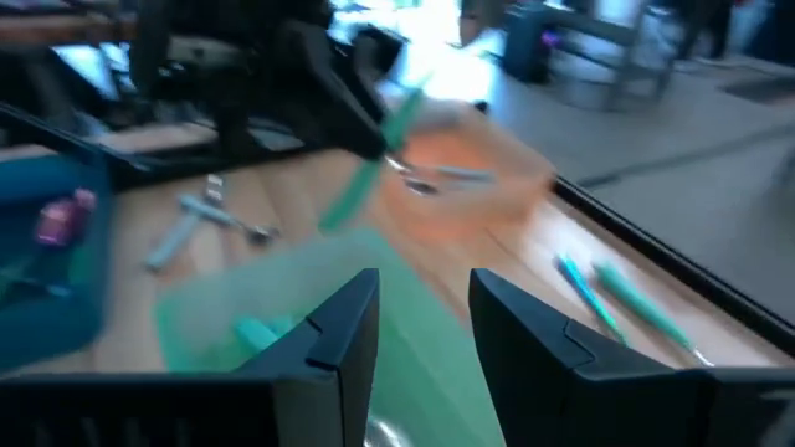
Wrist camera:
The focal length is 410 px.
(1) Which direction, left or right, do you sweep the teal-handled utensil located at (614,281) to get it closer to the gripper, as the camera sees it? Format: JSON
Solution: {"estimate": "left"}
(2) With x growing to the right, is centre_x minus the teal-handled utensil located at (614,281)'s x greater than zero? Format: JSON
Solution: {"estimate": "no"}
